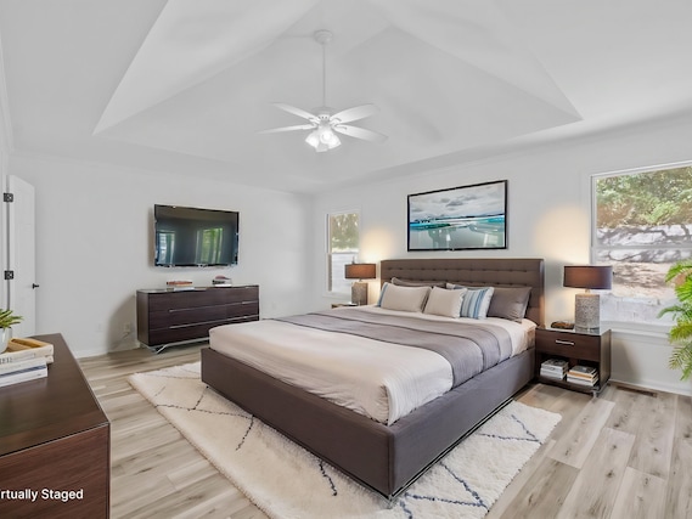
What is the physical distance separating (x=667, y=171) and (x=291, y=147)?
4277 millimetres

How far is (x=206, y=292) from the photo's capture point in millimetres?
5185

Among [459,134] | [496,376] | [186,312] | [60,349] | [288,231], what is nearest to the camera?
[60,349]

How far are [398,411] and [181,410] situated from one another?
203cm

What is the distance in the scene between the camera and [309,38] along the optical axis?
315 cm

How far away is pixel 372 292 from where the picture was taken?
5872 mm

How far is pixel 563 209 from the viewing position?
12.8 feet

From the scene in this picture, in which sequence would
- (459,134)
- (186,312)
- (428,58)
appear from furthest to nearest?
(186,312), (459,134), (428,58)

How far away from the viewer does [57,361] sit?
175cm

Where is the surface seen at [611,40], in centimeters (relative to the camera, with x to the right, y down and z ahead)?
(176, -145, 227)

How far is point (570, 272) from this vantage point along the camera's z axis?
11.4 ft

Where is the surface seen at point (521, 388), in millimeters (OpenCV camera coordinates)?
(1683, 1234, 3326)

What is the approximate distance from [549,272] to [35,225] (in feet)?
20.0

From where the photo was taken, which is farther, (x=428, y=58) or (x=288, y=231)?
(x=288, y=231)

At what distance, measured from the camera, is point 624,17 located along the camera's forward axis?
2.12 m

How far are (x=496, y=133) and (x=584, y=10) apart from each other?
5.39 feet

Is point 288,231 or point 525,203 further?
point 288,231

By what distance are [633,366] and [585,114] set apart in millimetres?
2495

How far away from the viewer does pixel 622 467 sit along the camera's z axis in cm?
211

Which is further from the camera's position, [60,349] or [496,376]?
[496,376]

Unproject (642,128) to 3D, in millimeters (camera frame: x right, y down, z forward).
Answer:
(2888, -1277, 3322)

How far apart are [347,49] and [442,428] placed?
10.8 feet

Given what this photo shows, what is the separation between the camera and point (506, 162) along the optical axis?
4.35m
